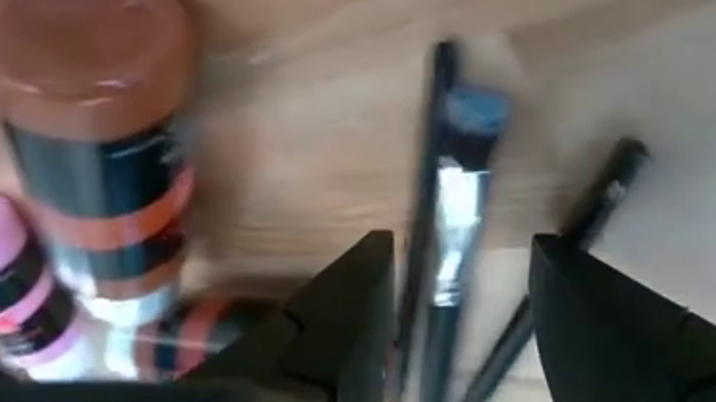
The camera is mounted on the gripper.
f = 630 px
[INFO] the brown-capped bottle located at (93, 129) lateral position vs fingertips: left: 61 mm
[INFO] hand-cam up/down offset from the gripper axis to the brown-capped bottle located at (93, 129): up: 24 mm
